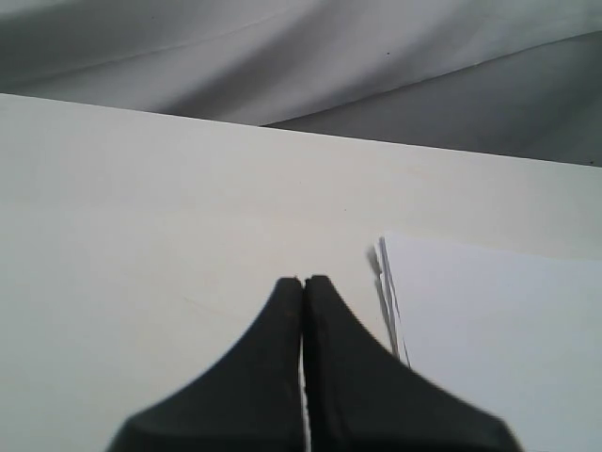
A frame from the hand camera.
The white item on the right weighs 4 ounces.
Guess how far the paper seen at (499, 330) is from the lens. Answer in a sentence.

That's 380 millimeters.

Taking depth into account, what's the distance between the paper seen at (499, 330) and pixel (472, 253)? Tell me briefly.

roughly 100 millimeters

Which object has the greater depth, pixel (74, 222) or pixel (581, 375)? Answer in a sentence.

That's pixel (74, 222).

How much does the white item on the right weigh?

It weighs 4 ounces.

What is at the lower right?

It is a flat white object that looks like a stack of paper.

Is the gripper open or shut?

The gripper looks shut.

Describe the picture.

A black gripper points over a pale tabletop with a flat white paper-like stack on the right and grey fabric-like material behind.

